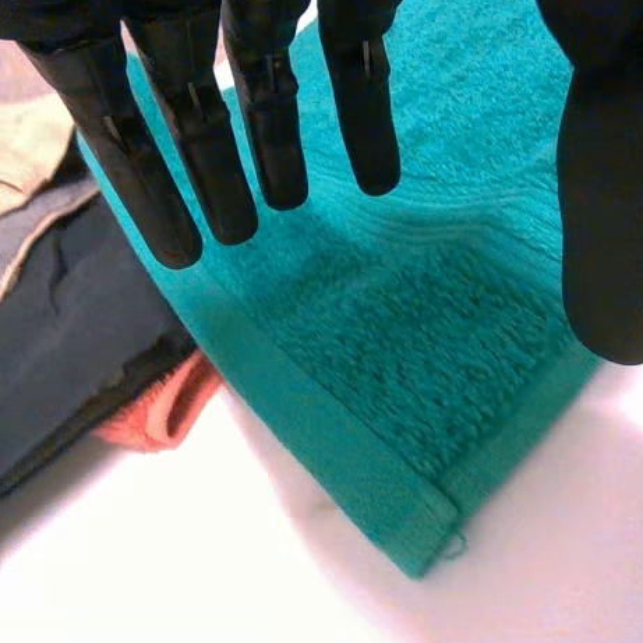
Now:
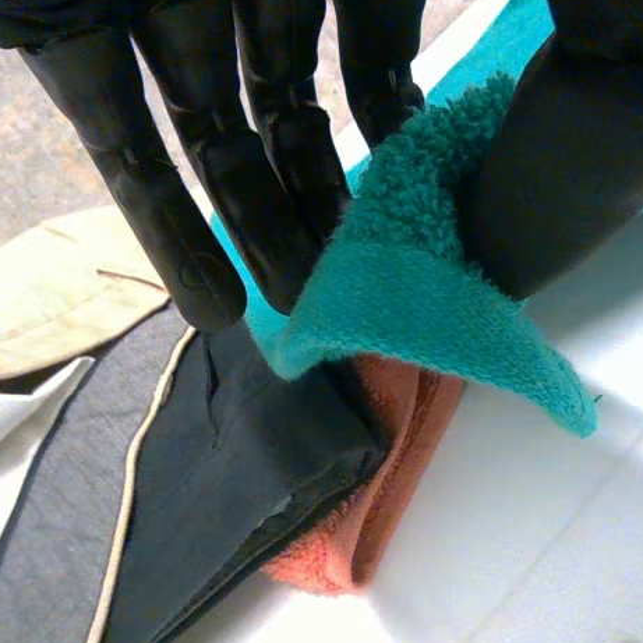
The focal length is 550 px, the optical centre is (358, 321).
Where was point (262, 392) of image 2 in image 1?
[103, 279]
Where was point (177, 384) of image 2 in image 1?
[24, 274]
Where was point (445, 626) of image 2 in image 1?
[239, 468]
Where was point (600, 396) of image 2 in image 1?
hidden
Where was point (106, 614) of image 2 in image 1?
out of view
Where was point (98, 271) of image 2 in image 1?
out of view
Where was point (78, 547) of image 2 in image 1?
out of view
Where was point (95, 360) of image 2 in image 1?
out of view
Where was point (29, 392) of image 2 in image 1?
out of view
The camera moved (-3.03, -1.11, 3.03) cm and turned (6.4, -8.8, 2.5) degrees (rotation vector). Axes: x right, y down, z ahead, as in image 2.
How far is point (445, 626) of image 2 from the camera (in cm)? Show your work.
In image 1: (239, 468)
Lens distortion: small
Without the rotation = (239, 468) rotated by (-6.4, 8.8, -2.5) degrees = (330, 536)
Parallax in x = 330 − 445 = -115 px
Pixels from centre = 330 − 358 = -28 px
Depth = (focal length × move right − pixels from centre × move ahead) ÷ parallax = (550 × (-3.03) − (-28) × 3.03) ÷ (-115) = (-1666.5 − (-84.84)) ÷ (-115) = -1581.66 ÷ (-115) = 13.8 cm
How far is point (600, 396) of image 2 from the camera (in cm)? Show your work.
In image 1: hidden, so can't triangulate
Depth by eye ≈ 15.1 cm
